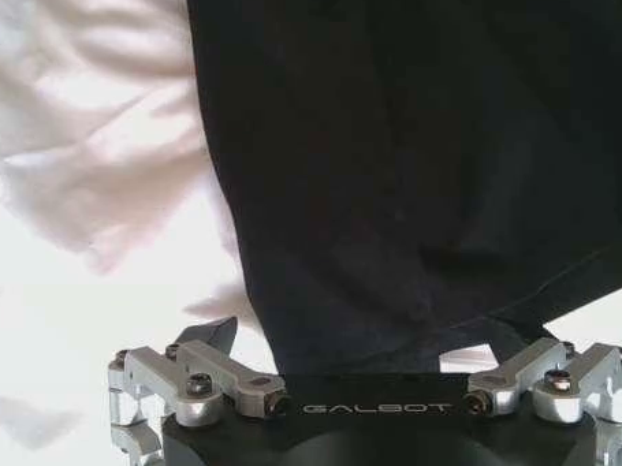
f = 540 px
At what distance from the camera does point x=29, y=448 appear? 25.5 centimeters
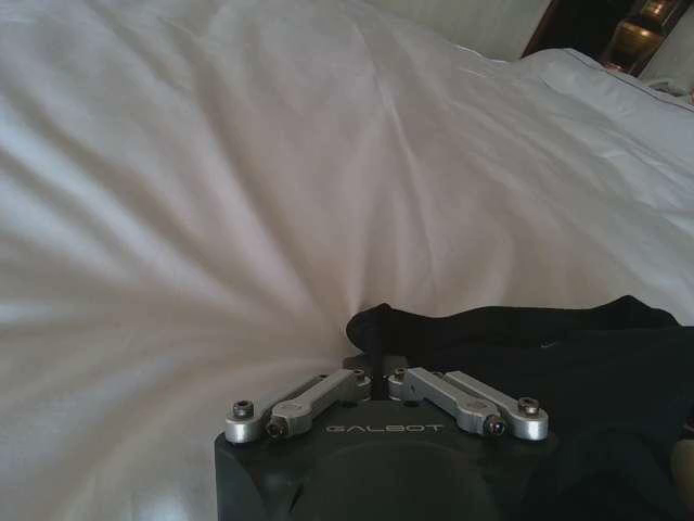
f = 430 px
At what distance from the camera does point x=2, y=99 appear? 24.2 centimeters
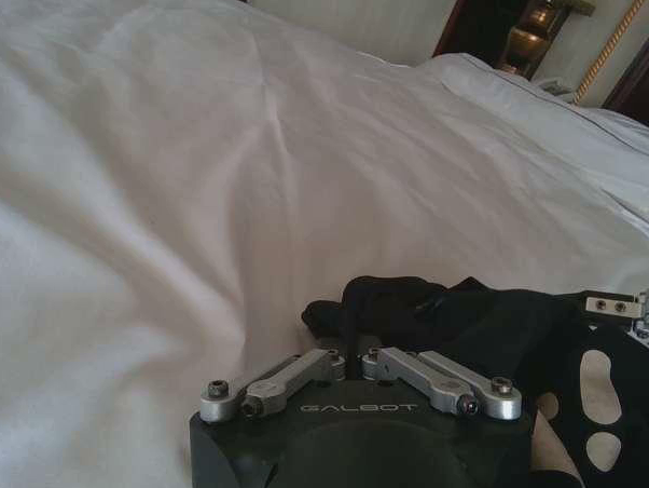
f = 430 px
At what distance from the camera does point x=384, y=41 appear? 327.5 centimeters
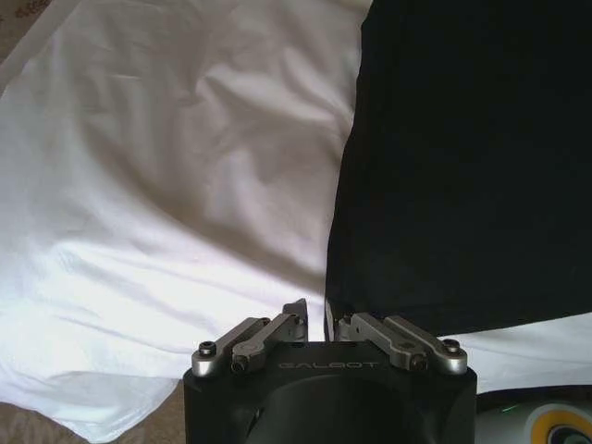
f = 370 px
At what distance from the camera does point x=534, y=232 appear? 24.9 centimeters
